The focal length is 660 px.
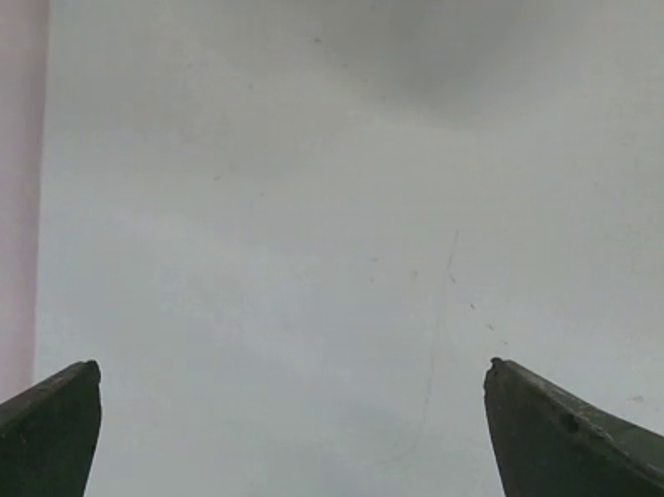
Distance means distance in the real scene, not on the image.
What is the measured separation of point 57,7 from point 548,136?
1.348 ft

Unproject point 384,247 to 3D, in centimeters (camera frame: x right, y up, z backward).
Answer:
(3.1, 0.0, -40.1)

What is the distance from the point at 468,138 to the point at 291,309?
0.537 ft

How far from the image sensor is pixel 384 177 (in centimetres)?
39.6

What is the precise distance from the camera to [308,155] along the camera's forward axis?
42.3 cm

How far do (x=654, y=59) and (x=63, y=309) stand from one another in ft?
1.642

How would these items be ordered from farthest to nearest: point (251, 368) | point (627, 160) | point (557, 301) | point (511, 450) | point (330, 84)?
point (251, 368), point (330, 84), point (557, 301), point (627, 160), point (511, 450)

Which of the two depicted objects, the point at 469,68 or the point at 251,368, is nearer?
the point at 469,68

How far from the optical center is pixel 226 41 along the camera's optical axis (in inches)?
17.65

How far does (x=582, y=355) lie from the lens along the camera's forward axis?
34.5 cm

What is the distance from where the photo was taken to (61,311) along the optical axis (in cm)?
58.9

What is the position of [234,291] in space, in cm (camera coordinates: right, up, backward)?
(-7.1, -3.1, -47.1)

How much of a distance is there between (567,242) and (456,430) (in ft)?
0.422

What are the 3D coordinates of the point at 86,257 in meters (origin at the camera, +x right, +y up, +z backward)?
(-0.213, -0.008, -0.559)

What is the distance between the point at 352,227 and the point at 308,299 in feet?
0.196

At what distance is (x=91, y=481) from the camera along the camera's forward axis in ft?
1.959

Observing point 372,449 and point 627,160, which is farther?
point 372,449

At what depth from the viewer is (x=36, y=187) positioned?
1.925 ft

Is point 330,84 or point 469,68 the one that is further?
point 330,84

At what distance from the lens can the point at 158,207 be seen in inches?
19.80

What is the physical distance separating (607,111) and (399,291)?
149 millimetres

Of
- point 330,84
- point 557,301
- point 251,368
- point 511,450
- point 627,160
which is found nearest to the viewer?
point 511,450

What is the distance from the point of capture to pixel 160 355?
1.714 ft
